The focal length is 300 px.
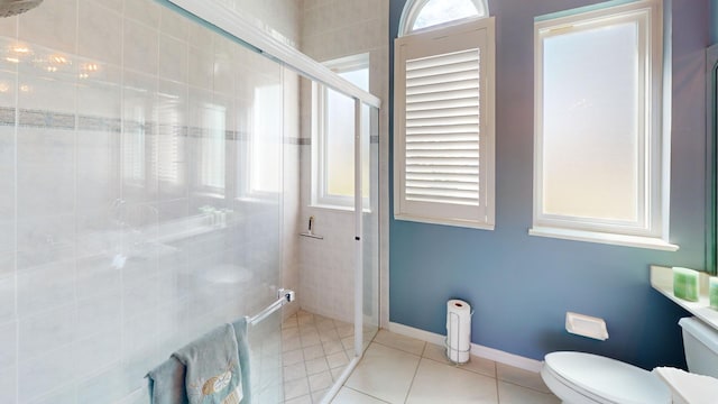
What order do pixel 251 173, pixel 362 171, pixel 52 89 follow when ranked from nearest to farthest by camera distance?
pixel 52 89 → pixel 251 173 → pixel 362 171

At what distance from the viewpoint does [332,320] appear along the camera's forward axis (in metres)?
2.29

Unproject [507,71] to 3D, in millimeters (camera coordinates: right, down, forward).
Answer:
(940, -827, 1882)

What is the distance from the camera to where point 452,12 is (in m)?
2.11

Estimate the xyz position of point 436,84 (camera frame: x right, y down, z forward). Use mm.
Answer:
(541, -814, 2066)

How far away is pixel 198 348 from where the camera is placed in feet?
3.45

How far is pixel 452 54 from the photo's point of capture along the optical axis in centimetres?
201

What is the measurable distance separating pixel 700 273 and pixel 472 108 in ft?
4.81

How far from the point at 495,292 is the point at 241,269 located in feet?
5.33

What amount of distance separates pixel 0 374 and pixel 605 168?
2.94 meters

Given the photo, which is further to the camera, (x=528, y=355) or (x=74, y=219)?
(x=528, y=355)

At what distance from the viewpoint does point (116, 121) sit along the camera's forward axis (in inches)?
50.7

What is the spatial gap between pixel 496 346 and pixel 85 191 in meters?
2.42

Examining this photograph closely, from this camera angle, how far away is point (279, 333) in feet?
5.74

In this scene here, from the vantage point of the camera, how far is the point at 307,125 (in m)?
2.36

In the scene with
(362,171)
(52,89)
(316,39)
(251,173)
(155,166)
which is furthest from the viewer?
(316,39)

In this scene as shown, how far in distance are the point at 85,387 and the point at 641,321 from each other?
2.72m

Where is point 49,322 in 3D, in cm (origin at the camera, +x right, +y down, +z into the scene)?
(-117, 46, 113)

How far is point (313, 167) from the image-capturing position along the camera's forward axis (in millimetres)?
2357

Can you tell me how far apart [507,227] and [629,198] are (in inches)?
26.6

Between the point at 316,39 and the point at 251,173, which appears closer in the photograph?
the point at 251,173

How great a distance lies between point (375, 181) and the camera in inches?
91.7

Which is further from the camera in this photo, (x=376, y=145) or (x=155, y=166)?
(x=376, y=145)
